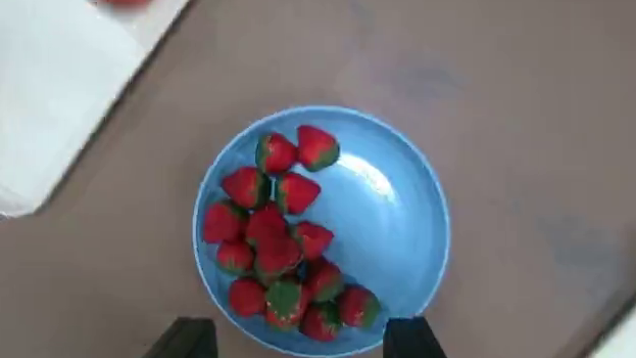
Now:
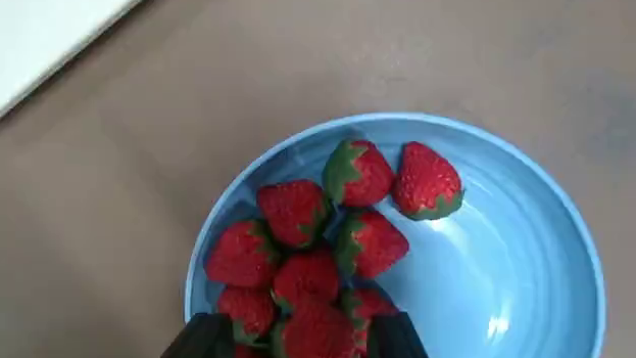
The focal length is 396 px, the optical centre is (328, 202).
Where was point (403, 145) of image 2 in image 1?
[297, 128]
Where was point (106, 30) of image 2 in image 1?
[105, 112]
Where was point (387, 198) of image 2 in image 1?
[296, 163]
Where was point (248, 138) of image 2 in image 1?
[208, 153]
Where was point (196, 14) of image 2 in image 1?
[156, 88]
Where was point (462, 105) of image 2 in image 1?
[329, 96]
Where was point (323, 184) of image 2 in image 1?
[257, 165]
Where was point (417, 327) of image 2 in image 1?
[346, 240]
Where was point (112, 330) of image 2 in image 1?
[156, 302]
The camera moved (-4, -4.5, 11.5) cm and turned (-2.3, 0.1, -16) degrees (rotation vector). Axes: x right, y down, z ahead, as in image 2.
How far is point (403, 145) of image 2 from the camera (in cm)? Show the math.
In image 1: (297, 128)
Lens distortion: small
Without the rotation = (297, 128) rotated by (2.3, -0.1, 16) degrees = (320, 106)
Disparity in x = 320 - 403 = -83 px
Pixels from centre = 320 - 328 = -8 px
Depth = (focal length × move right - pixels from centre × move ahead) / disparity = (396 × (-4) - (-8) × 11.5) / (-83) = (-1584 - (-92)) / (-83) = -1492 / (-83) = 18.0 cm
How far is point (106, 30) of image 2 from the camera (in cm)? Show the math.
In image 1: (105, 112)
Lens distortion: small
Without the rotation = (105, 112) rotated by (2.3, -0.1, 16) degrees = (137, 36)
Disparity in x = 137 - 106 = 31 px
Pixels from centre = 137 - 328 = -191 px
Depth = (focal length × move right - pixels from centre × move ahead) / disparity = (396 × (-4) - (-191) × 11.5) / 31 = (-1584 - (-2196.5)) / 31 = 612.5 / 31 = 19.8 cm
